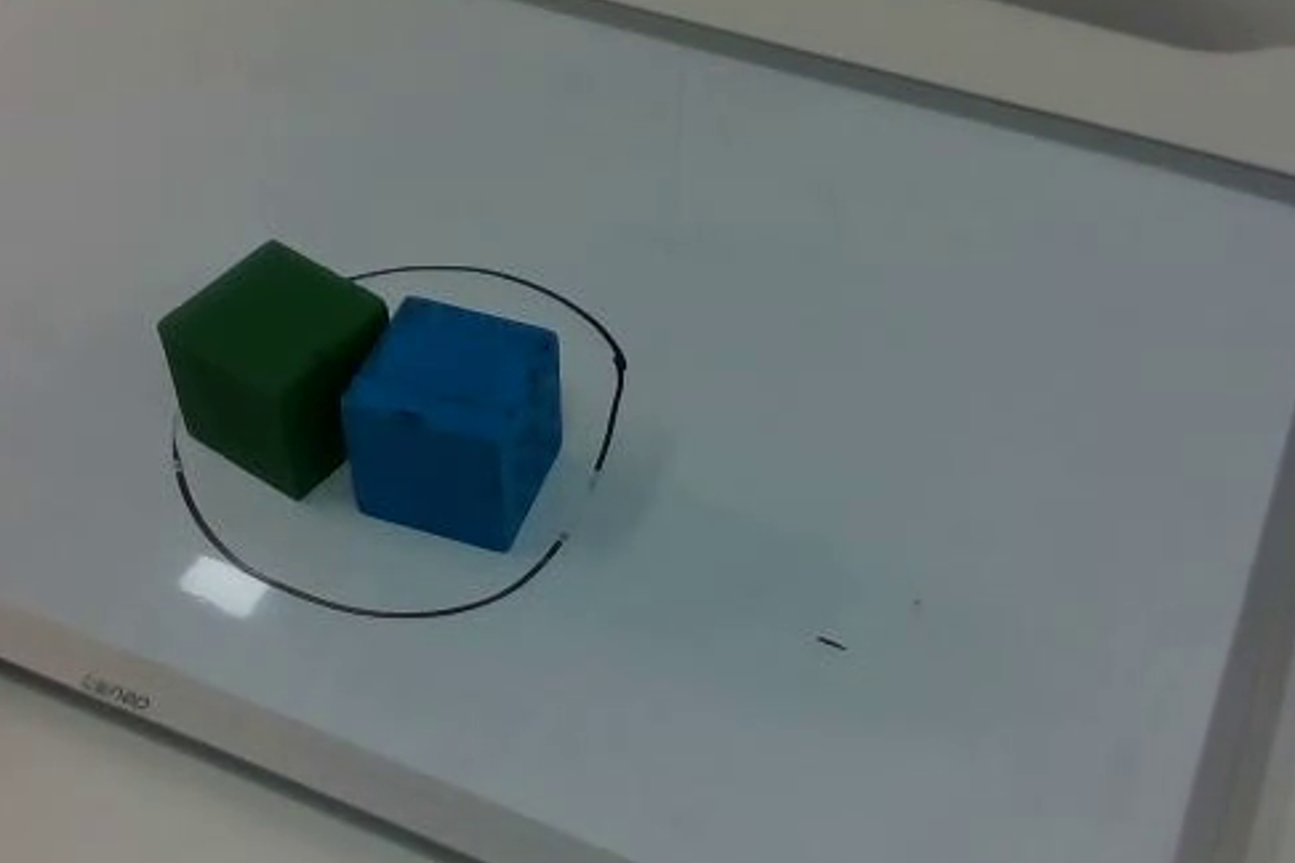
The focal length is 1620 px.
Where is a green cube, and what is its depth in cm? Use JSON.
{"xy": [270, 344], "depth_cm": 48.0}
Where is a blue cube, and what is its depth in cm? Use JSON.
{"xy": [454, 406], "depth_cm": 45.8}
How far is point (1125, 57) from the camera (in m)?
0.67
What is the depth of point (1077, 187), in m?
0.61
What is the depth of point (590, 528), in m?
0.50
